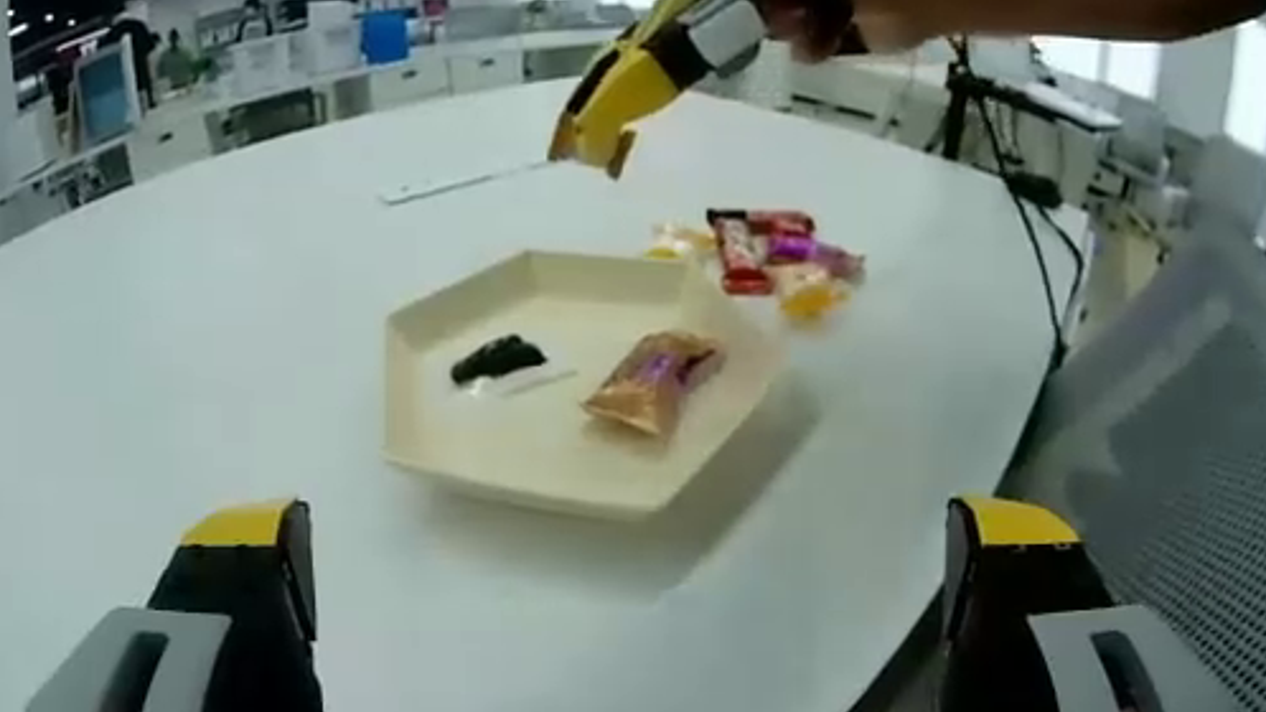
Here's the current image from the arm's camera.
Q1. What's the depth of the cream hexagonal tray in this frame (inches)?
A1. 9.6

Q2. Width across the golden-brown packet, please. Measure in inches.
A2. 1.4

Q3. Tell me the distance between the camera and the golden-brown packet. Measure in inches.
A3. 10.3

